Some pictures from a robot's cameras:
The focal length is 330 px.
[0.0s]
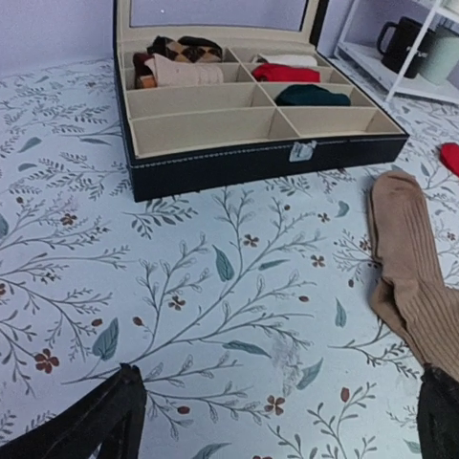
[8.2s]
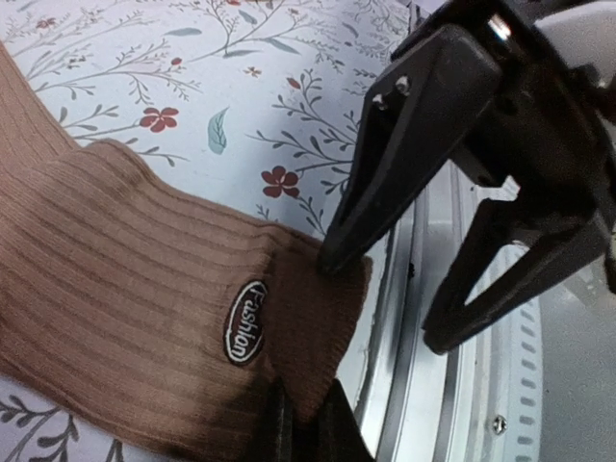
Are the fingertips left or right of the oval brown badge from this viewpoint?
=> right
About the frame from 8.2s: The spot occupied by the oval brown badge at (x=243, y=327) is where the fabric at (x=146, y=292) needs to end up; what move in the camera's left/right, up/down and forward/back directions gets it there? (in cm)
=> right 2.9, down 1.1, forward 0.5
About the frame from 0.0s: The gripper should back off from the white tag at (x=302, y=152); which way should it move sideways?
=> left
